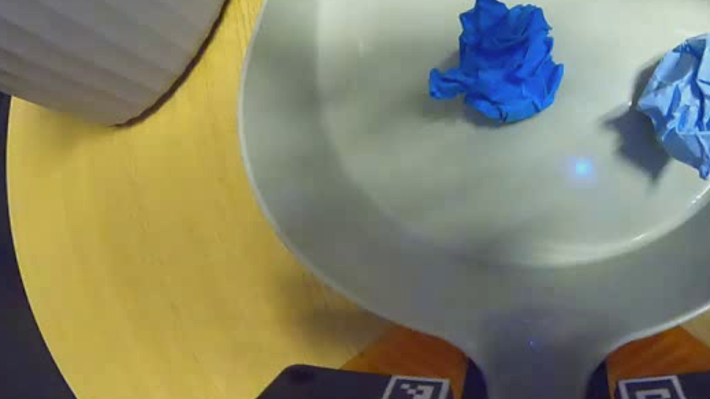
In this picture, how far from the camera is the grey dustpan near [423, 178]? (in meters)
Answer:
0.151
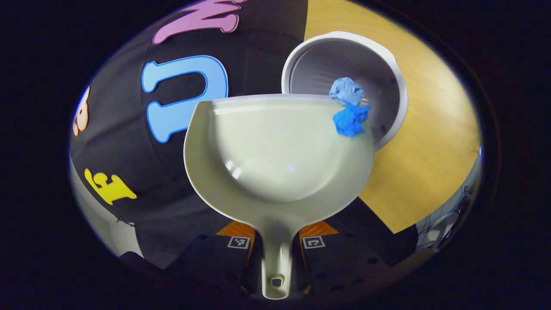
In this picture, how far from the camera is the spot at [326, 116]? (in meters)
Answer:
0.147
